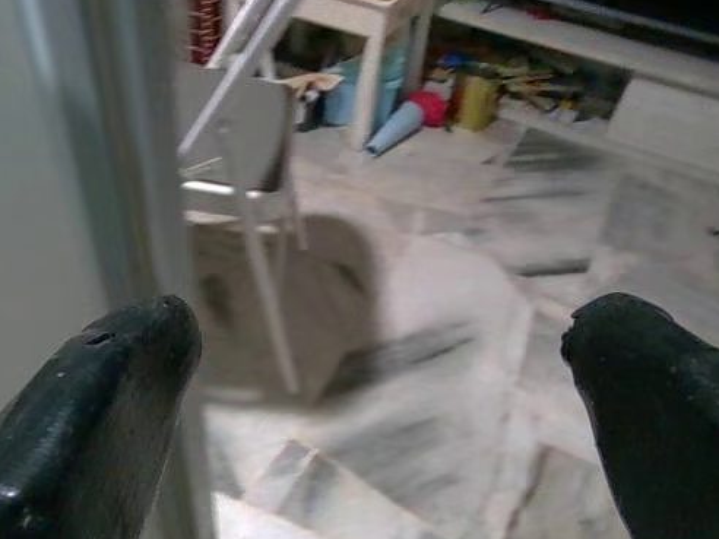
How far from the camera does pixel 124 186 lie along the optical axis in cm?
31.2

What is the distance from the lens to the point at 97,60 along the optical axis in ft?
0.881

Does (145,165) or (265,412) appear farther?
(265,412)

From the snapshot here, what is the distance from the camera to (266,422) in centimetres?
95.1

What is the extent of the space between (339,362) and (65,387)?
1.023m

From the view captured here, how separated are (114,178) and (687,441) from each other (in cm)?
29.6

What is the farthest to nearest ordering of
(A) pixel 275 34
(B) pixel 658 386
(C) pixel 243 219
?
(C) pixel 243 219
(A) pixel 275 34
(B) pixel 658 386

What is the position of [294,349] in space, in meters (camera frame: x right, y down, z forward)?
(-0.121, 0.148, 1.081)

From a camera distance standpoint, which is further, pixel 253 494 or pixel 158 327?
pixel 253 494

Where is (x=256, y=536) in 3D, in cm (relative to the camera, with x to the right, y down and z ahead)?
(-14.5, 37.3, 81.3)

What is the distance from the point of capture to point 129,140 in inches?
11.82

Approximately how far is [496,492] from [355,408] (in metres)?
0.259

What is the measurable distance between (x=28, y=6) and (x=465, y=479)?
867mm

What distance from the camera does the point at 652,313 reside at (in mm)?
96

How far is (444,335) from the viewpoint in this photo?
1175 millimetres

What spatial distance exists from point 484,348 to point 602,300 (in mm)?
1083

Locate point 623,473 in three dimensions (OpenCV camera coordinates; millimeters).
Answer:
(37, 29, 83)

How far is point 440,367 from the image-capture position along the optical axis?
110.7 cm

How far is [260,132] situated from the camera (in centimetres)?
87.9

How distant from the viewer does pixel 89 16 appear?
25.8 cm

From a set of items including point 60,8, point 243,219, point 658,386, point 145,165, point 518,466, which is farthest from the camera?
point 518,466

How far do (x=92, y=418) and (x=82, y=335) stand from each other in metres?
0.015

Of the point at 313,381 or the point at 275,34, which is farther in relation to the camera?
the point at 313,381
